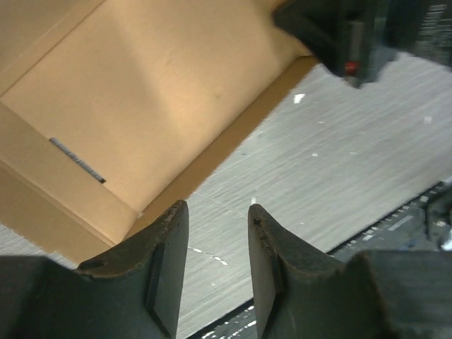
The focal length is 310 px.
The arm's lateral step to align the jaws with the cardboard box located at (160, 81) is 0.044 m left.
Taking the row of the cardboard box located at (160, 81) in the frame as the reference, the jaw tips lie below it.
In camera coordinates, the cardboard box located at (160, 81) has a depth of 0.233 m.
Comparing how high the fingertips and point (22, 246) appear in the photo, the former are higher.
